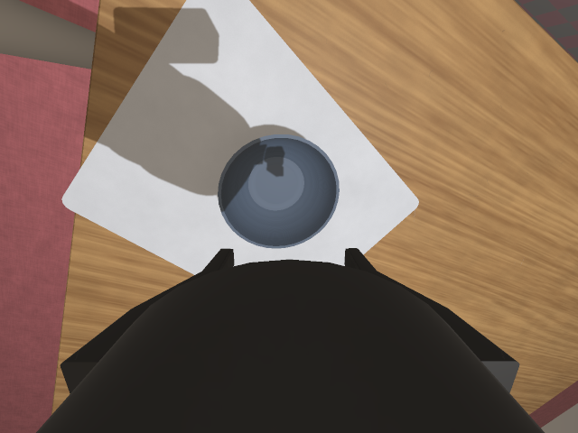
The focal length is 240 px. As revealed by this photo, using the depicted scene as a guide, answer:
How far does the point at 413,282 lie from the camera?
14.69 inches

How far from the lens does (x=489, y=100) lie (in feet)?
0.857

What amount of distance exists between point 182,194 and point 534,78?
15.72 inches

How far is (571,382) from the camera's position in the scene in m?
0.645

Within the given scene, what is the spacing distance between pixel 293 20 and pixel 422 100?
0.151 metres

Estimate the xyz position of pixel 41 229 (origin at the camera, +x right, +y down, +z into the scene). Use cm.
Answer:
(-100.1, 5.3, 96.2)

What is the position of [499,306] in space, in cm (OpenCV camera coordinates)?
(38.6, 16.5, 43.6)

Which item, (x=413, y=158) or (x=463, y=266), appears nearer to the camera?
(x=413, y=158)

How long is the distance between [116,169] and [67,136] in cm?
88.3

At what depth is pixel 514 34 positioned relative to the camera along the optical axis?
0.235 meters

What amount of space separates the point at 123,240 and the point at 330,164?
0.243m

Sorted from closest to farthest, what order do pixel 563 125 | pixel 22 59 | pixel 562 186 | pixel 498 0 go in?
pixel 498 0, pixel 563 125, pixel 562 186, pixel 22 59

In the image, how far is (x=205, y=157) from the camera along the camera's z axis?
0.242 meters

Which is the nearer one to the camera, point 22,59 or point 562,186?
point 562,186

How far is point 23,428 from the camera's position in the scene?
58.70 inches

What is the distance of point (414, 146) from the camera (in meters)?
0.272

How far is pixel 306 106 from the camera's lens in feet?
0.771
